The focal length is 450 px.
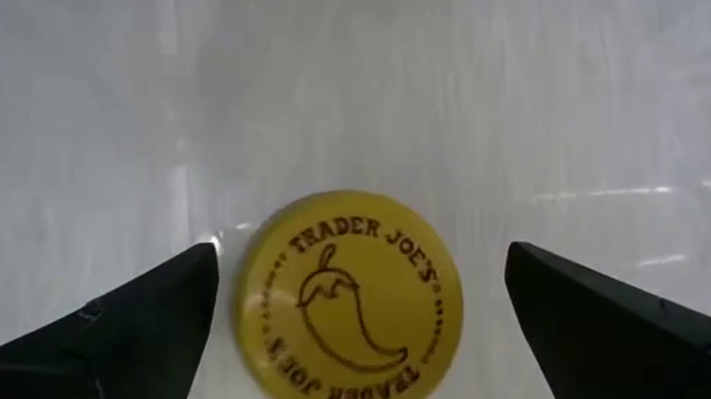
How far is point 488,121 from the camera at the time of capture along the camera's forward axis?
21.3 centimetres

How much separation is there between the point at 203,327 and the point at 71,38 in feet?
0.559

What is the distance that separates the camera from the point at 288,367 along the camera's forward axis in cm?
8.4

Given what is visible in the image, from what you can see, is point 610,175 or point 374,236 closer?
point 374,236

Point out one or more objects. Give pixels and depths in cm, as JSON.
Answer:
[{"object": "yellow-lidded jar", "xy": [349, 306], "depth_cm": 8.6}]

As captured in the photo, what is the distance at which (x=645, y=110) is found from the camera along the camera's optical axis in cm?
22.3

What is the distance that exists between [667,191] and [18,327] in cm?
29.6

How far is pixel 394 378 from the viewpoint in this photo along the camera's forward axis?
0.086m

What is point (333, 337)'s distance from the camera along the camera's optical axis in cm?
8.5

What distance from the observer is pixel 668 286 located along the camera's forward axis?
0.216 metres

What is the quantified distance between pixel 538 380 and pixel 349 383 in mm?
152

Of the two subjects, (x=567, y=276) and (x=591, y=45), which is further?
(x=591, y=45)

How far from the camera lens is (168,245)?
0.624 ft

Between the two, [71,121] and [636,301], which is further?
[71,121]

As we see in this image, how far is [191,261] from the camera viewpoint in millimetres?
90

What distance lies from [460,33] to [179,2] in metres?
0.132

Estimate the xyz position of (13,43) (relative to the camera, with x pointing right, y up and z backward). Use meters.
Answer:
(-0.153, 0.069, -0.190)

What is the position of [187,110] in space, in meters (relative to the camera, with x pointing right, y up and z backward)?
(-0.075, 0.040, -0.197)
